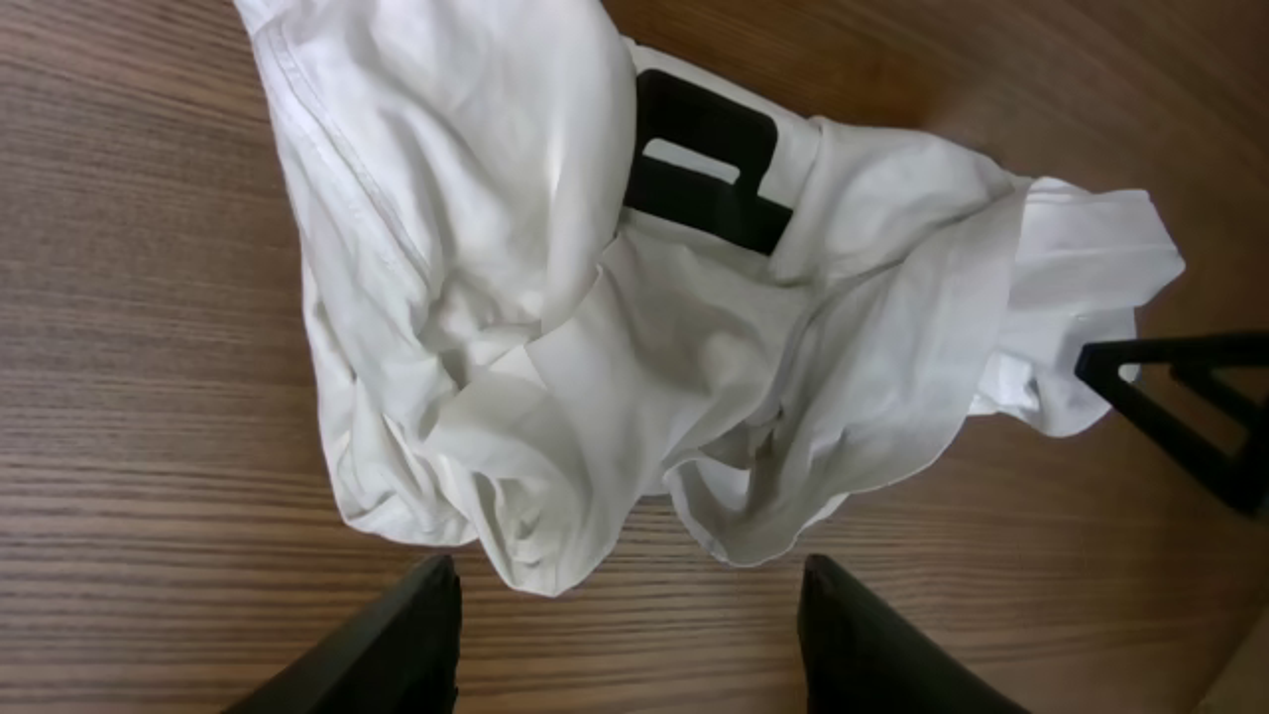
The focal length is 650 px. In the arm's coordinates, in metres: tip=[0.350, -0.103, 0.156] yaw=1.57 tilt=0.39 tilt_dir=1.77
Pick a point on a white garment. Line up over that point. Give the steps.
White garment: pixel (724, 357)
Going straight down, the gripper lands at: (484, 322)
Gap right in the image ≈ 0.091 m
Gap up in the image ≈ -0.025 m
Image right, in the arm's axes = (cos(yaw), sin(yaw)) = (cos(1.57), sin(1.57)) = (0.001, 1.000)
Image up, in the arm's axes = (-sin(yaw), cos(yaw)) = (-1.000, 0.001)
Move = gap right × image right + gap up × image up = 0.091 × (0.001, 1.000) + (-0.025) × (-1.000, 0.001) = (0.025, 0.091) m
Goal = tip + move = (0.350, -0.103) + (0.025, 0.091) = (0.375, -0.012) m
Distance to move = √(0.025² + 0.091²) = 0.094 m
Lined up to begin with (within 0.02 m)? 0.094 ≥ 0.02, so no
